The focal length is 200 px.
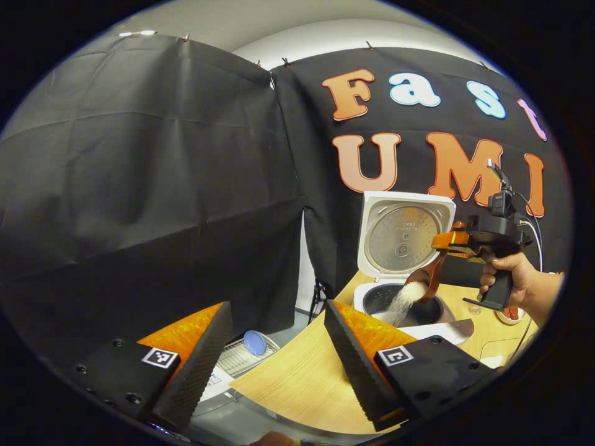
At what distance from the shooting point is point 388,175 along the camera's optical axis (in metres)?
0.784

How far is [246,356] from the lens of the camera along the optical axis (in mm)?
953

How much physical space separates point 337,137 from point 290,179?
1.158 ft

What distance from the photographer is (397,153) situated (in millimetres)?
724

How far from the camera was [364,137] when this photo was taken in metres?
0.807

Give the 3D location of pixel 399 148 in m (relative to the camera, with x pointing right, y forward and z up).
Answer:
(0.444, 0.712, 0.353)

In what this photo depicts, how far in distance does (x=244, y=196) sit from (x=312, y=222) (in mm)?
518

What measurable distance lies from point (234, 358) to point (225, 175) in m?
1.196

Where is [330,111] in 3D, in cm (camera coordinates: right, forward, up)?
(19.0, 87.8, 66.2)

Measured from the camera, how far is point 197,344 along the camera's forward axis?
0.074 meters

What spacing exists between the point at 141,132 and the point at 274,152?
646 mm

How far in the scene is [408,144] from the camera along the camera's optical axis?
0.676m

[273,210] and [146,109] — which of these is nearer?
[146,109]

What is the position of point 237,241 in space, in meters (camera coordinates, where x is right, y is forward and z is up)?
(-0.216, 0.691, -0.076)

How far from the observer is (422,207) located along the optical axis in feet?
1.278

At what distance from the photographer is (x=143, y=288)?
0.382 meters

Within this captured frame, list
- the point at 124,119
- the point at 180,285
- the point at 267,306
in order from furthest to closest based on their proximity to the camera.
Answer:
the point at 267,306 > the point at 180,285 > the point at 124,119

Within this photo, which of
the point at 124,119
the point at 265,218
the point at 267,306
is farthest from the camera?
the point at 267,306

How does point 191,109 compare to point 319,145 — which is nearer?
point 191,109

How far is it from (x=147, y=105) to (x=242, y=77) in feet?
2.123

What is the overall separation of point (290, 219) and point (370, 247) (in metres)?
0.593

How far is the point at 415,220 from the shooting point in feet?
1.347

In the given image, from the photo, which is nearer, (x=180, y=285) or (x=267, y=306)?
(x=180, y=285)
